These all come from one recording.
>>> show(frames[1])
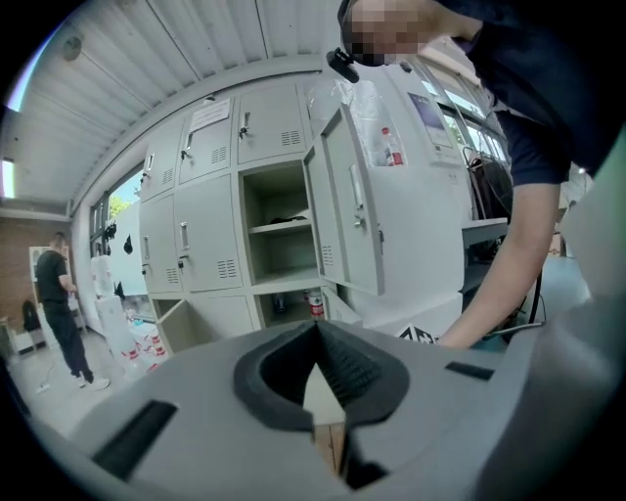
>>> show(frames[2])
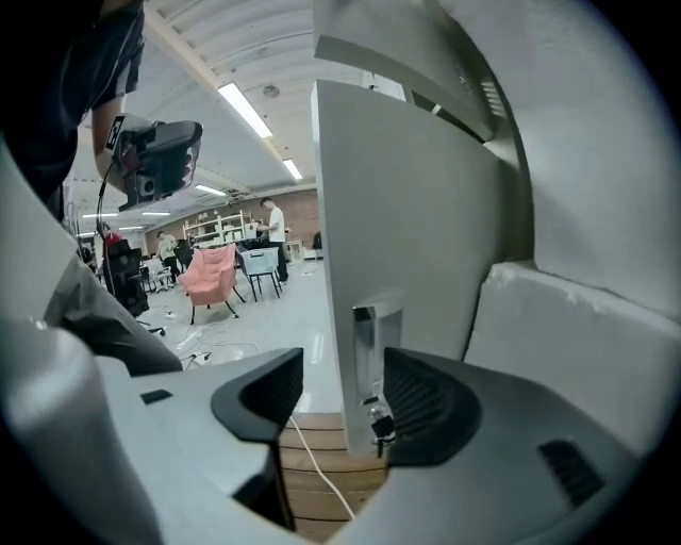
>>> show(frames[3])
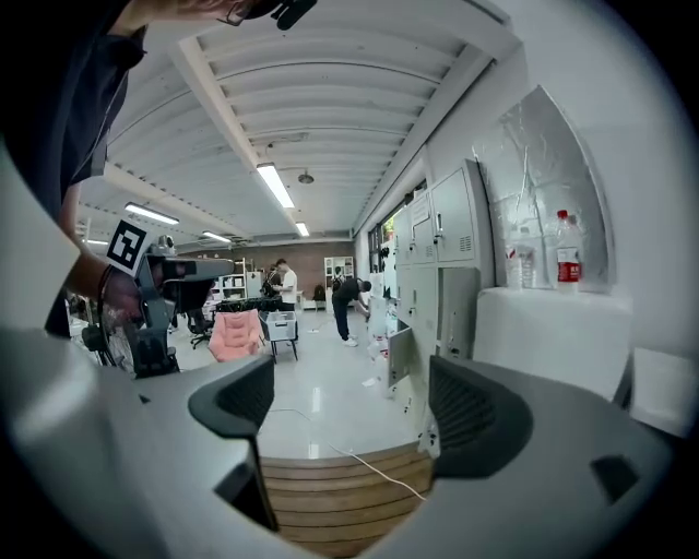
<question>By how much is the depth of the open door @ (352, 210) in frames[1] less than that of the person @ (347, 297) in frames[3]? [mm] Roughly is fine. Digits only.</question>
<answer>2552</answer>
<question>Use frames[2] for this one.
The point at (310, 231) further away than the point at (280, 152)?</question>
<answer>yep</answer>
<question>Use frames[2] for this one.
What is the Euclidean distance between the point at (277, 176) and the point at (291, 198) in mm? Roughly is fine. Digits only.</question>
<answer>770</answer>
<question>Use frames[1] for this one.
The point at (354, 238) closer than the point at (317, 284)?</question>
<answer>yep</answer>
